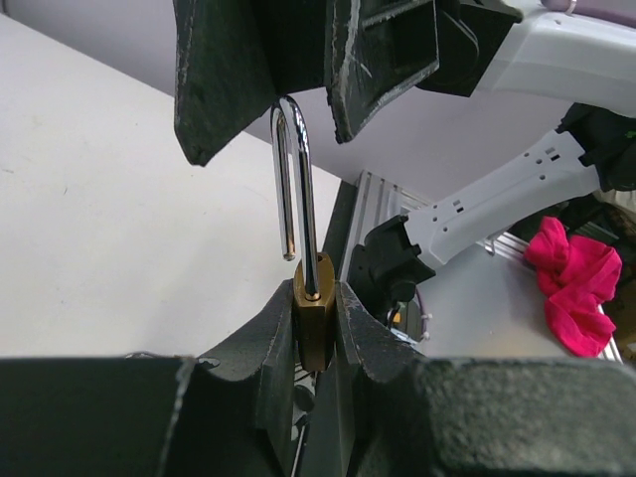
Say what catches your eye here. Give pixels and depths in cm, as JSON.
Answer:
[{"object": "padlock", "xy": [314, 323], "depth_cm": 11.8}]

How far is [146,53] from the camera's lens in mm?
691

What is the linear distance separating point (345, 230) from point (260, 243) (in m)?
0.162

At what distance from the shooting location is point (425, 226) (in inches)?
17.90

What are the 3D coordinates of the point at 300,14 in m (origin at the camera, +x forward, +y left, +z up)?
(0.156, 0.008, 0.093)

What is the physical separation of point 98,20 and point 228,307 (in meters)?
0.569

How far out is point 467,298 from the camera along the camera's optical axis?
2.215 feet

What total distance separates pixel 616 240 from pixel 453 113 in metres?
1.524

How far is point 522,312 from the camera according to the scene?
712 mm

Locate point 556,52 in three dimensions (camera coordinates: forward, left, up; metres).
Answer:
(0.265, -0.163, 0.132)

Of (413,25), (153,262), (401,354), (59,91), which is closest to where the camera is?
(401,354)

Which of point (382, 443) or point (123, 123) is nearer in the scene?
point (382, 443)

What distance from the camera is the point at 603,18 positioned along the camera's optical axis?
282 mm

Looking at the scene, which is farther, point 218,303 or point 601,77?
point 218,303

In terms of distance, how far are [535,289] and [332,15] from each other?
0.805m

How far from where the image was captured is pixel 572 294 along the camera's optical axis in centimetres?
71.2

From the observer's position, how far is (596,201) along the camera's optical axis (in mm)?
1758

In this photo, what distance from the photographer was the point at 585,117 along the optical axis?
0.374 meters
